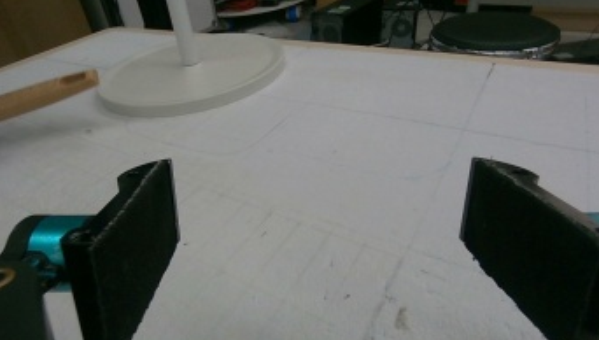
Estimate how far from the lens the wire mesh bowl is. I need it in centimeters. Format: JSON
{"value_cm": null}
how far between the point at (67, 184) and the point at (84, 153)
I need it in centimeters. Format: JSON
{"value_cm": 4.4}
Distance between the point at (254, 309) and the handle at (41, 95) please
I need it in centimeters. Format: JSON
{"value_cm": 27.9}
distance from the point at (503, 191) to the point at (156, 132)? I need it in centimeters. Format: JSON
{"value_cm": 29.2}
